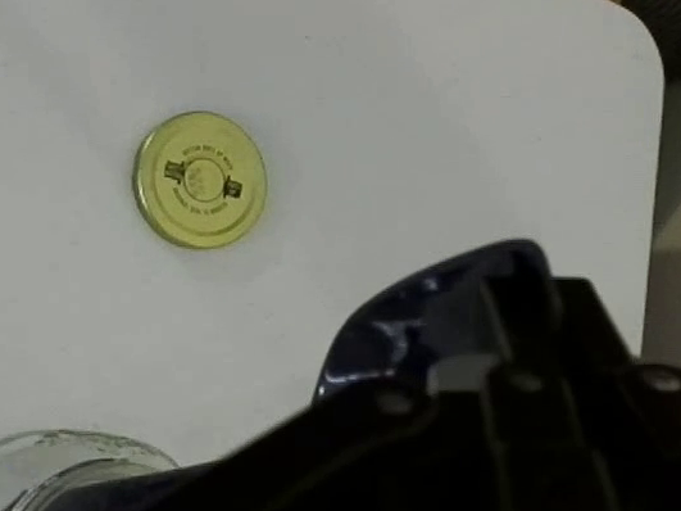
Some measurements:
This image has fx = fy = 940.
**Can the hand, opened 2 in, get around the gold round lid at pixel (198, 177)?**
No

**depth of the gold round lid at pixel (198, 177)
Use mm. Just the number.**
452

